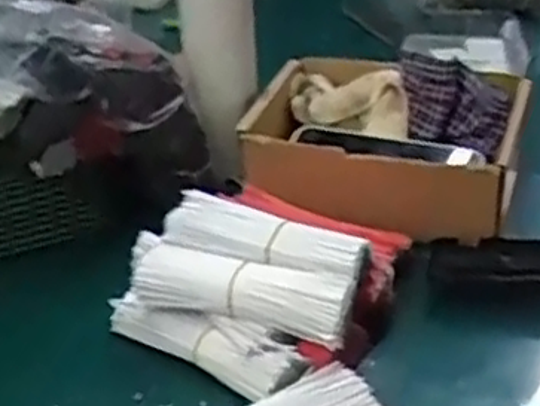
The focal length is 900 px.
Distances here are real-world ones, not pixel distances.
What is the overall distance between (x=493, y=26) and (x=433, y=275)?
1.980 feet

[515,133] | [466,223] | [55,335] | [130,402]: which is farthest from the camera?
[515,133]

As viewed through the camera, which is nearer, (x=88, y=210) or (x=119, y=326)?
(x=119, y=326)

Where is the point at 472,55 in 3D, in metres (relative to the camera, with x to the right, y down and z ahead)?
(0.271, -0.198, 1.233)

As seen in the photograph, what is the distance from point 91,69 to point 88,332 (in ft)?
0.68

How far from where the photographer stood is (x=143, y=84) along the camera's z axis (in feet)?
2.43

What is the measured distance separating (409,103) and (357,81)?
0.06m

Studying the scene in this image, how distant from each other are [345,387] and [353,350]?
0.197 feet

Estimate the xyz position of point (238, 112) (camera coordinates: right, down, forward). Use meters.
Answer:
(-0.029, -0.084, 0.833)

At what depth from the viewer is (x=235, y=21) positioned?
797 mm

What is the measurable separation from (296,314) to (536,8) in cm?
86.0

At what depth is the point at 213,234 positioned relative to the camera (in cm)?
65.9

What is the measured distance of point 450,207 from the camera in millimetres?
726

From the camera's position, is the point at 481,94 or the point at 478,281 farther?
the point at 481,94

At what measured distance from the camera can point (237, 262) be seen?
627mm

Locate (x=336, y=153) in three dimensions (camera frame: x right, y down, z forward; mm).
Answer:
(53, -39, 725)

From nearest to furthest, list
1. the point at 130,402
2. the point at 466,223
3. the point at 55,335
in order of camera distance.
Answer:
the point at 130,402
the point at 55,335
the point at 466,223

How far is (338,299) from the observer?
1.924ft

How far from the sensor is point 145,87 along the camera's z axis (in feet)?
2.43

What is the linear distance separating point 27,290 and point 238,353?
0.20 meters

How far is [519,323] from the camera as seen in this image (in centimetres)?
67.4

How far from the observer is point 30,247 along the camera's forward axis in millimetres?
755

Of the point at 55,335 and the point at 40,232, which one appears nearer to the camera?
the point at 55,335
